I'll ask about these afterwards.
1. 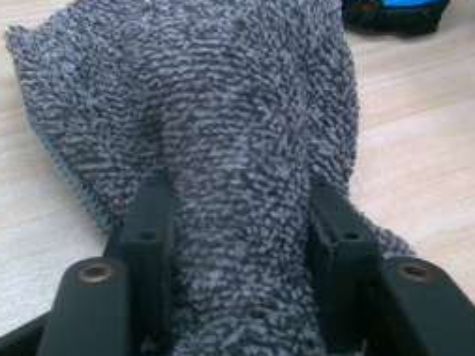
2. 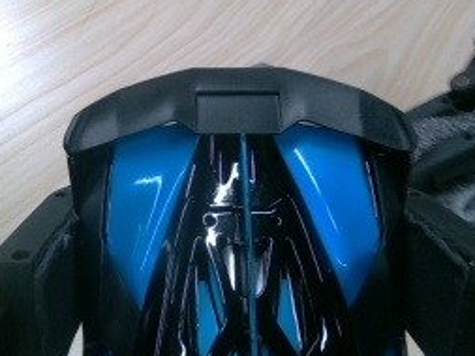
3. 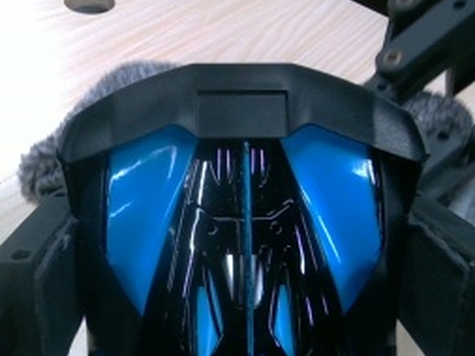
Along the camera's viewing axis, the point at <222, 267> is 7.5 centimetres out.
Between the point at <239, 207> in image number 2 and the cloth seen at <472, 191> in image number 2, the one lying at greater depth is the cloth seen at <472, 191> in image number 2.
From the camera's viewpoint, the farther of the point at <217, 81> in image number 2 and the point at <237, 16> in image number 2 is the point at <237, 16> in image number 2.
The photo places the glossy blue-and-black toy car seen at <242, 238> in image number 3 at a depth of 7.6 centimetres.
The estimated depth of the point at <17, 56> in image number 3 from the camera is 31.8 centimetres.
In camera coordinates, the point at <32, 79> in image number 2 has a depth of 22.8 centimetres.
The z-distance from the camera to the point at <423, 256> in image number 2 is 7.7 centimetres.
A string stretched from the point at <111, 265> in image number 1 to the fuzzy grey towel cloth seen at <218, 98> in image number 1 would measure 4.1 centimetres.
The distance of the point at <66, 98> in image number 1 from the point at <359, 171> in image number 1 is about 9.5 centimetres.
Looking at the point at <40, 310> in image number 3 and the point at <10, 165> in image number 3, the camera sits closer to the point at <40, 310> in image number 3.
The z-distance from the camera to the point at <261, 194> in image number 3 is 7.7 centimetres.
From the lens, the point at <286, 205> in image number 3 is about 7.7 centimetres away.
